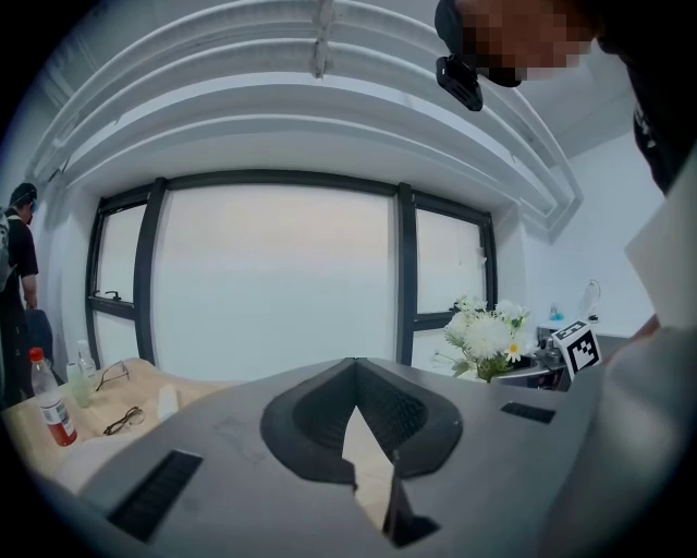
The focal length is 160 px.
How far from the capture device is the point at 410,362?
0.896m

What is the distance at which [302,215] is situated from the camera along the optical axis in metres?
0.868

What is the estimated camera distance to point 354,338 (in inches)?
35.25

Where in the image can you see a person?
(16, 251)

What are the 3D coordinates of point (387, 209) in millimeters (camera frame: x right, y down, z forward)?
(233, -443, 995)

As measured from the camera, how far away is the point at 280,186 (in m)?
0.848

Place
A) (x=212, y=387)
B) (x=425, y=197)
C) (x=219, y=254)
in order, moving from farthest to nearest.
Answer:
(x=425, y=197) → (x=219, y=254) → (x=212, y=387)

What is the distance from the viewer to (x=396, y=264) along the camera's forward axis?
3.186ft

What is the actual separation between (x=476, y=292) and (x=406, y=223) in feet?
2.664

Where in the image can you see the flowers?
(485,332)

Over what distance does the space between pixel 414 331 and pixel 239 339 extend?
998 millimetres

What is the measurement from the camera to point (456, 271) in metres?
1.067

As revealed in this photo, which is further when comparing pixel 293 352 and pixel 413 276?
pixel 413 276

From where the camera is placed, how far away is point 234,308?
0.756 metres

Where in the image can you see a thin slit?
(366,458)

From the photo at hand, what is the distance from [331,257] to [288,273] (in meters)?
0.248

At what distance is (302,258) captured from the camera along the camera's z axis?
0.855m

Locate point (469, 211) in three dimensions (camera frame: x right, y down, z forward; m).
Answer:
(0.935, -0.526, 1.076)

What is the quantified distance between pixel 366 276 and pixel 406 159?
2.202 ft

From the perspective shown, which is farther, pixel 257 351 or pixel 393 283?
pixel 393 283
